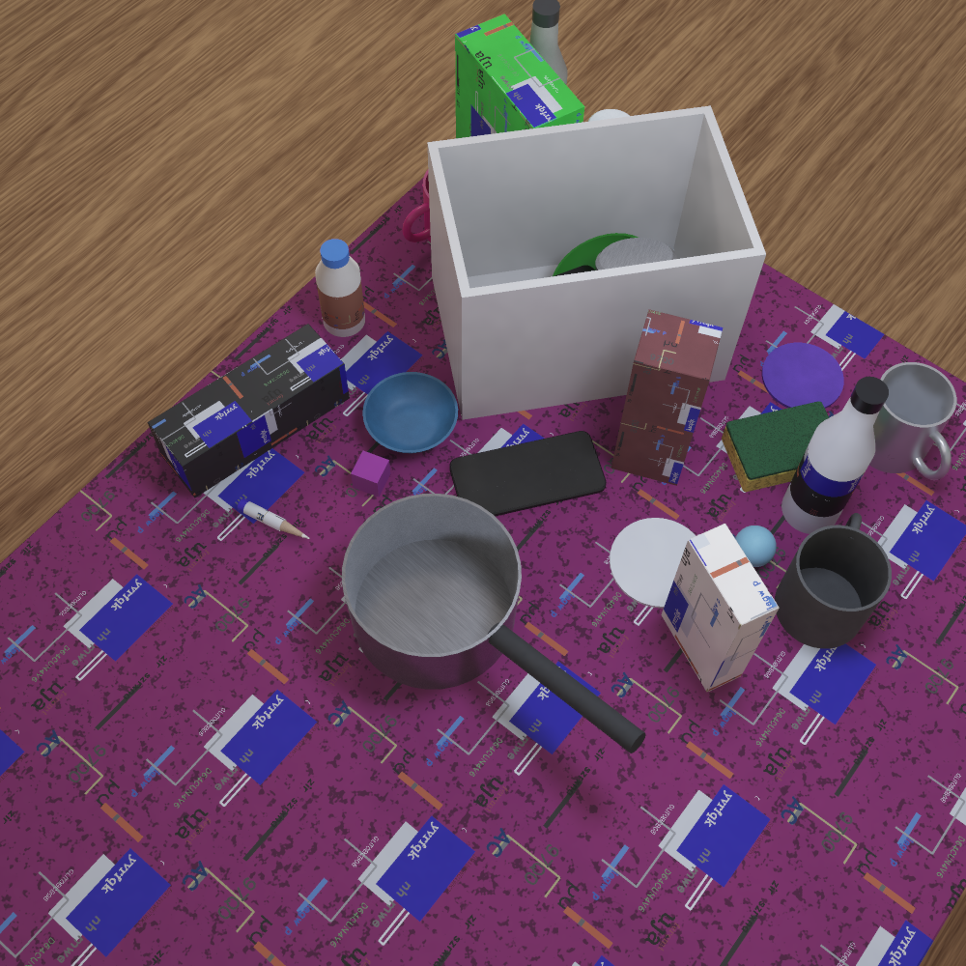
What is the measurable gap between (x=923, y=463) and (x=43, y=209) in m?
1.773

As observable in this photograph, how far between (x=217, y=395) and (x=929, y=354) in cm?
146.2

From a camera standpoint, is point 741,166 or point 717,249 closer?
point 717,249

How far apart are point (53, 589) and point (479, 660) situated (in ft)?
1.460

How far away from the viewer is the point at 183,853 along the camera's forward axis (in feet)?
3.770

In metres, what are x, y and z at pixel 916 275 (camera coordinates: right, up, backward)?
(0.816, 0.390, -2.359)

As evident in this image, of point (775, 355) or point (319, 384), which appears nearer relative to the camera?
point (319, 384)

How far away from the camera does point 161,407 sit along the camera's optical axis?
2.196 metres

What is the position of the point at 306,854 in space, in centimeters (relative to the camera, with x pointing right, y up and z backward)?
(-16.2, -34.1, -115.0)

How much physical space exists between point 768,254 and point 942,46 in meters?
0.709

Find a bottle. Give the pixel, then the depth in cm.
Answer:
(835, 460), 119.1 cm

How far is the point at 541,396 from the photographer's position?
4.481 ft

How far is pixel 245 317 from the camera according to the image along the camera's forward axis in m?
2.292

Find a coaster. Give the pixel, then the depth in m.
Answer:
(802, 375), 1.407 m

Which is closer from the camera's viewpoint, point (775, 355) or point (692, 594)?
point (692, 594)

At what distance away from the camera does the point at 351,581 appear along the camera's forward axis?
1.225 metres

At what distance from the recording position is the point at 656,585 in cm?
128.0

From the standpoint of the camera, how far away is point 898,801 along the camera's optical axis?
1181mm

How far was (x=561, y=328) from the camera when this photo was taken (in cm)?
126.1
